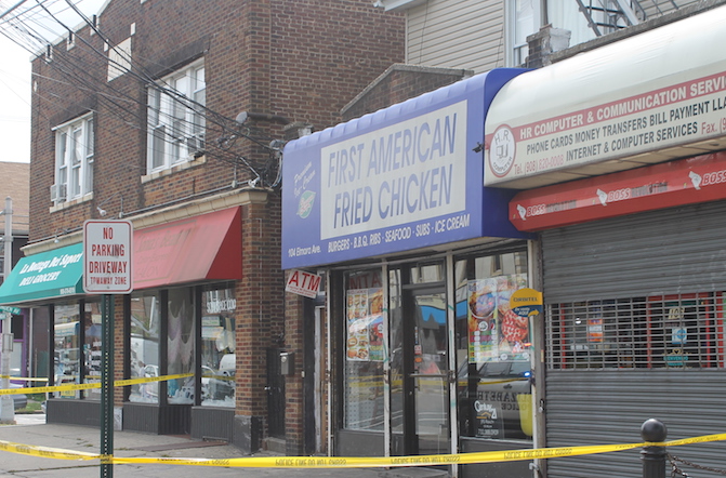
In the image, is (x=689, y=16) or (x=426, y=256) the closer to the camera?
(x=689, y=16)

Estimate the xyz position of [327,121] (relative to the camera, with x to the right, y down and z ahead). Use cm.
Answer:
(-60, -197, 1732)

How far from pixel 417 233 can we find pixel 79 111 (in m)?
13.5

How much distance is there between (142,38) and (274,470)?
33.0ft

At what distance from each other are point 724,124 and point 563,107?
6.26 feet

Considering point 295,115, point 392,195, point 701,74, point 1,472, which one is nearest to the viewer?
point 701,74

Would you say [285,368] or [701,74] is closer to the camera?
[701,74]

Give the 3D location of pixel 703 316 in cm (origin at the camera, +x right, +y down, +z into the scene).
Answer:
(298, 68, 903)

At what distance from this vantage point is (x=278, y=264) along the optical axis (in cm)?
1667

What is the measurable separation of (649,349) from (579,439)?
1.31m

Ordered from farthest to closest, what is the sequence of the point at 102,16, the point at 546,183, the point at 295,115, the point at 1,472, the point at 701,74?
the point at 102,16, the point at 295,115, the point at 1,472, the point at 546,183, the point at 701,74

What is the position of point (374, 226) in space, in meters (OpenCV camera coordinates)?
(0.15, -0.15, 12.59)

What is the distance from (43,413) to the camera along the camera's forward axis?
31.9 m

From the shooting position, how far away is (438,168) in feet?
37.5

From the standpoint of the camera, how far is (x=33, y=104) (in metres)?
25.7

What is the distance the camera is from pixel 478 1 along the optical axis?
15.6m

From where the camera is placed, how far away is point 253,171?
54.2 ft

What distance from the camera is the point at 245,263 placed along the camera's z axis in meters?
16.6

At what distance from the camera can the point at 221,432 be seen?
17.2m

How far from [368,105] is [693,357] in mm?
6483

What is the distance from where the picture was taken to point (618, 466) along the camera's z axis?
32.1 feet

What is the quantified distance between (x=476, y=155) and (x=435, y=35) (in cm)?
607

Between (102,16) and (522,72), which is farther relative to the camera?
(102,16)
